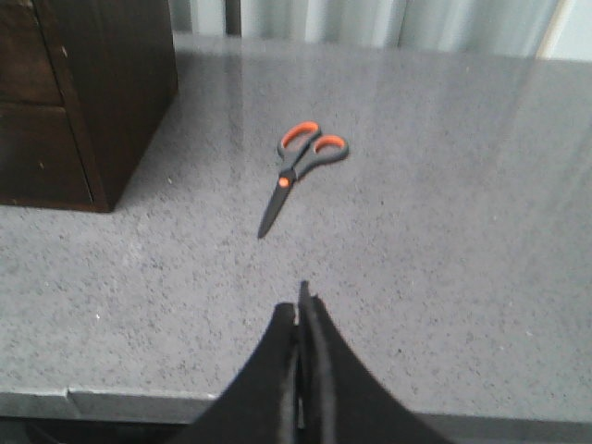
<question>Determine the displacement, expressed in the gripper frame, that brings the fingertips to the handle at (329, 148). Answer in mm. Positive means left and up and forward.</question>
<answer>-36, -46, 424</answer>
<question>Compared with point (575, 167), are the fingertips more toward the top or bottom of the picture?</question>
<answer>bottom</answer>
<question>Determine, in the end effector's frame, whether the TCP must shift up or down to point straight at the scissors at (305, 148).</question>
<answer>down</answer>
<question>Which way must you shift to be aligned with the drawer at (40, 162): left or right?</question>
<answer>left</answer>
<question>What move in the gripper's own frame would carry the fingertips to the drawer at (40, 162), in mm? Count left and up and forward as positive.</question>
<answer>217, -26, 276</answer>
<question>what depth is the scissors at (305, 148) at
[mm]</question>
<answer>518</answer>
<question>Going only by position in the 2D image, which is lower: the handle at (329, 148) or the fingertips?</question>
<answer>the fingertips</answer>
